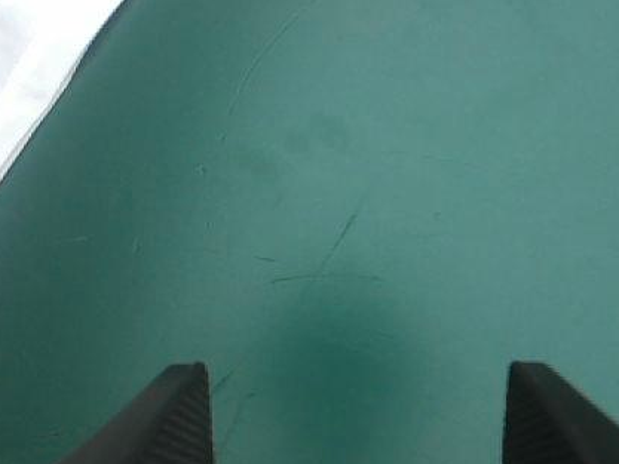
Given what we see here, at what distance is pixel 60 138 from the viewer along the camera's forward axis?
0.32 metres

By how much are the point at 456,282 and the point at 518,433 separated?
20.4 centimetres

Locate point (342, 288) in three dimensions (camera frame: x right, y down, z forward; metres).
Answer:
(0.014, 0.024, 0.313)

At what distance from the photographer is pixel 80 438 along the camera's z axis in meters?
0.31

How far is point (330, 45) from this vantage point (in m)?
0.33

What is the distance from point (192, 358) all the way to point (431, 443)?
0.11 m

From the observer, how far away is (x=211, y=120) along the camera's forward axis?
32.3 cm

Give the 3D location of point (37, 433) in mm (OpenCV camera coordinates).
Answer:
(-112, 83, 311)

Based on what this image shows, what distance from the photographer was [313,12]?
327 mm

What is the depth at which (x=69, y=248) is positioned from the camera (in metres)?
0.32

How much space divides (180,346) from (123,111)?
0.344 ft

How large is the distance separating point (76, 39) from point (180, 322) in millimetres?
133

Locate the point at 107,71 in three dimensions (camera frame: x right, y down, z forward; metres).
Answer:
(-0.088, -0.070, 0.327)

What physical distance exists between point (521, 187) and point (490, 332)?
0.212 feet

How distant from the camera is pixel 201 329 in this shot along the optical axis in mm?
314

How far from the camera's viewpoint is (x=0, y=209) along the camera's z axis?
1.055 ft

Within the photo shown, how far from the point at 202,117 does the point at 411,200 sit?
9.8cm

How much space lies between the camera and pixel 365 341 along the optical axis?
311 mm
